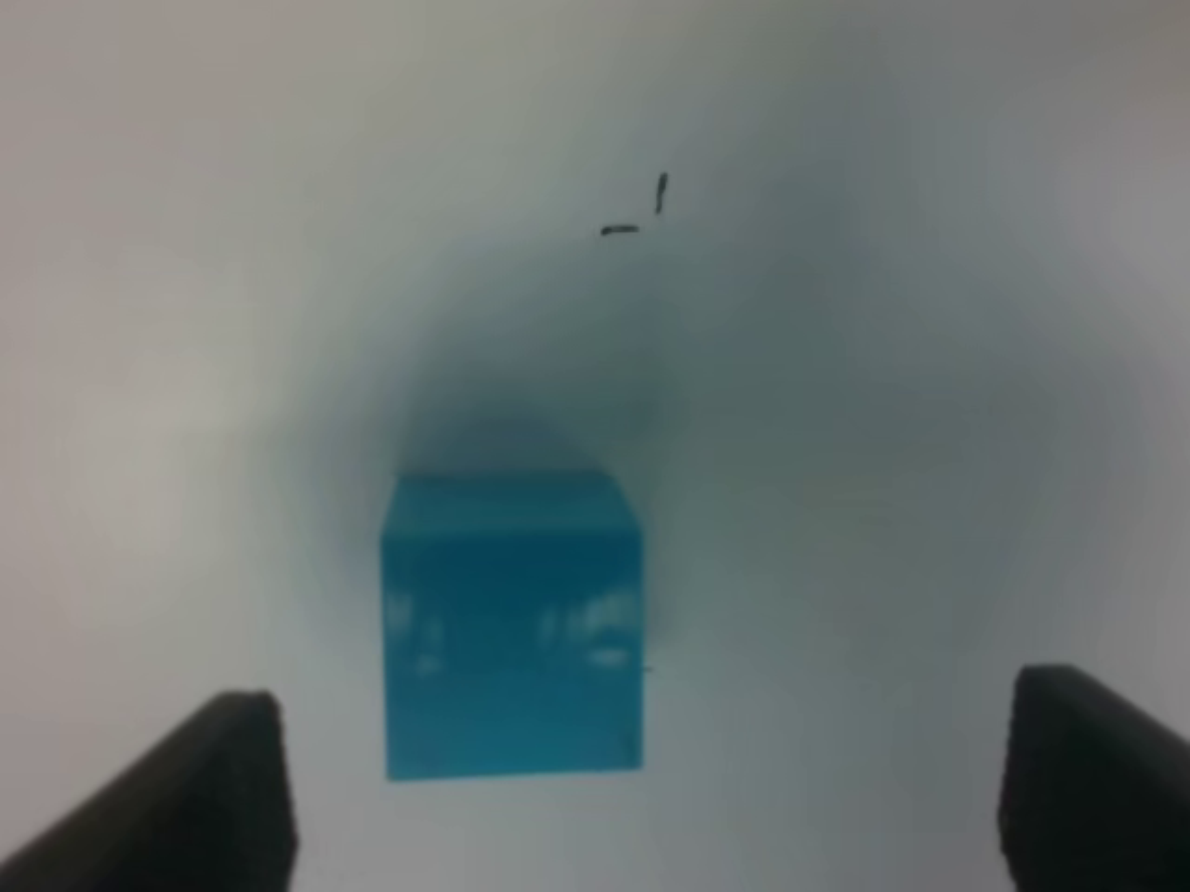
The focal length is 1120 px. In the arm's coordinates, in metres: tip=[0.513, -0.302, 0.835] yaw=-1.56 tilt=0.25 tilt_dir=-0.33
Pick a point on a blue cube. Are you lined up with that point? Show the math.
Blue cube: at (514, 623)
Where the gripper would land: (590, 599)
Error right in the picture: about -0.012 m
Error up in the picture: about -0.003 m
Picture right, in the arm's axes = (cos(yaw), sin(yaw)) = (cos(-1.56), sin(-1.56)) = (0.011, -1.000)
Picture up, in the arm's axes = (-sin(yaw), cos(yaw)) = (1.000, 0.011)
Move = error right * picture right + error up * picture up = -0.012 * (0.011, -1.000) + (-0.003) * (1.000, 0.011) = (-0.003, 0.012) m
Goal = tip + move = (0.513, -0.302) + (-0.003, 0.012) = (0.510, -0.290) m
Length of the move = sqrt((-0.003)^2 + 0.012^2) = 0.012 m
Lined up (within 0.02 m)? 0.012 < 0.02, so yes
